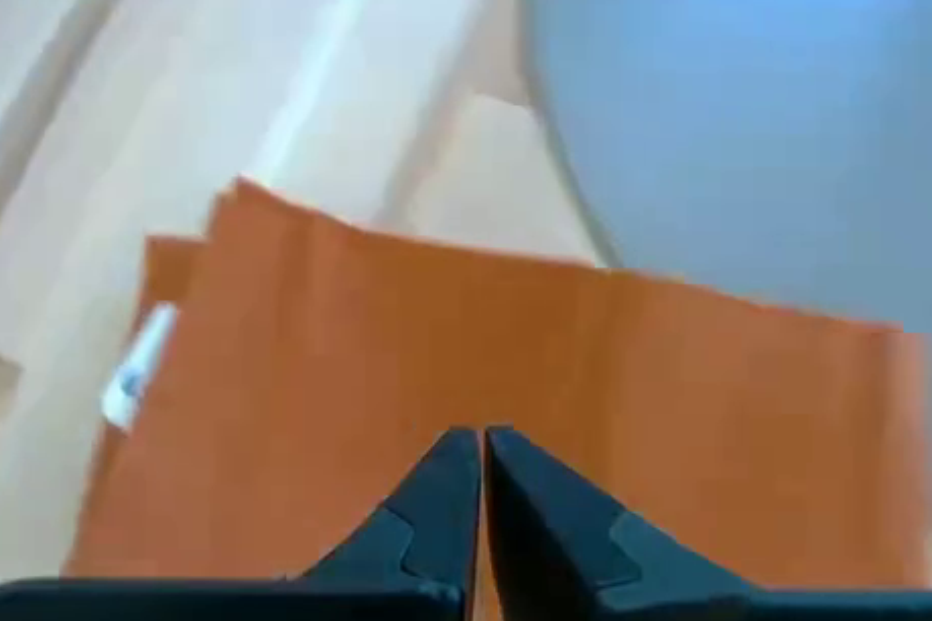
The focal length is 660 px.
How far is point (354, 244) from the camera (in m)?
0.187
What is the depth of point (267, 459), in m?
0.171
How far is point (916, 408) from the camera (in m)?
0.188
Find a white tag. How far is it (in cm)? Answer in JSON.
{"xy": [120, 400], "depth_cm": 18.0}
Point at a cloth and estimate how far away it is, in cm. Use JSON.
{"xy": [729, 408], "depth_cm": 18.1}
